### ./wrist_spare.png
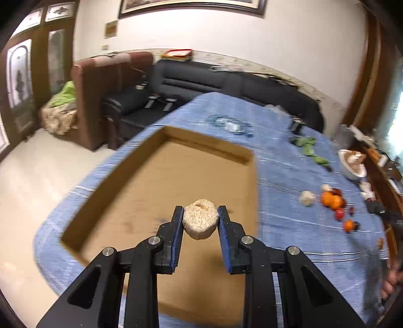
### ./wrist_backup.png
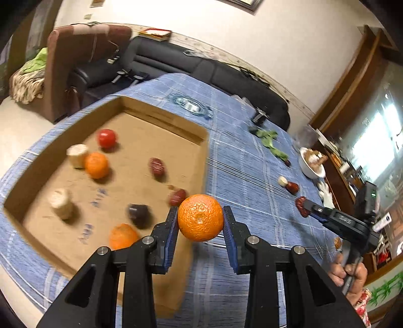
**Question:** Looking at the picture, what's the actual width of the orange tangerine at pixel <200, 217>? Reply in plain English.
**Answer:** About 33 mm.

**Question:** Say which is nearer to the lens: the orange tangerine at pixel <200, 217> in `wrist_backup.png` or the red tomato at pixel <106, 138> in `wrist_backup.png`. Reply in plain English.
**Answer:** The orange tangerine is closest.

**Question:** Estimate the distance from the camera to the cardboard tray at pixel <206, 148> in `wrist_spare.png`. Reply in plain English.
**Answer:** Maybe 330 mm.

